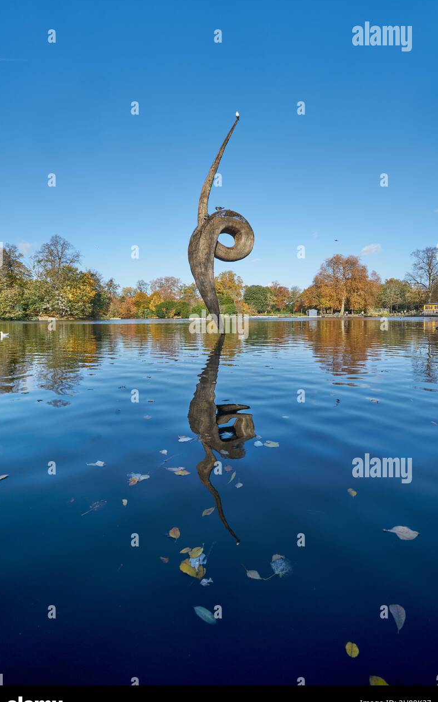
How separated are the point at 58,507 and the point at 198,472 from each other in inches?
54.3

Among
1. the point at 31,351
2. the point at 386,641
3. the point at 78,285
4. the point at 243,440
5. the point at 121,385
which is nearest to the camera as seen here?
the point at 386,641

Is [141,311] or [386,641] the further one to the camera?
[141,311]

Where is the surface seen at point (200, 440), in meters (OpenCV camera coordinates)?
(-0.25, 1.22, 4.60)

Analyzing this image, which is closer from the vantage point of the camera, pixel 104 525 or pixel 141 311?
pixel 104 525

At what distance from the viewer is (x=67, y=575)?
7.36ft

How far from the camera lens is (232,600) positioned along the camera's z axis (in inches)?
80.4

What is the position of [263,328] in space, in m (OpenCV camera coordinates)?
(4.56, -2.37, 34.81)

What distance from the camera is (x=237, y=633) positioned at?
6.03 ft

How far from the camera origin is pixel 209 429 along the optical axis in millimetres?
5076

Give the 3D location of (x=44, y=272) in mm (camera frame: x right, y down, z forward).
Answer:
(-27293, -12217, 52634)

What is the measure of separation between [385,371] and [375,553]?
8370 mm

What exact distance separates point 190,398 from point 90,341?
1481 cm

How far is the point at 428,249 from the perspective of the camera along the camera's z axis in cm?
7522

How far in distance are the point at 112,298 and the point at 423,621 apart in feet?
272

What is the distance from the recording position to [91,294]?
180 ft

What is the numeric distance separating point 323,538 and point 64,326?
123 feet

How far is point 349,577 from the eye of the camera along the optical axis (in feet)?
7.27

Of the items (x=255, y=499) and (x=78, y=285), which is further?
(x=78, y=285)

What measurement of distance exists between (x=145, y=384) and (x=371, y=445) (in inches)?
218

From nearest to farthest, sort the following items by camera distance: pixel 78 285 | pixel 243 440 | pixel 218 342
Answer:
pixel 243 440, pixel 218 342, pixel 78 285

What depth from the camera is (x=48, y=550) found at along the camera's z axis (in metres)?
2.49

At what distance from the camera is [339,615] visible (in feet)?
6.36
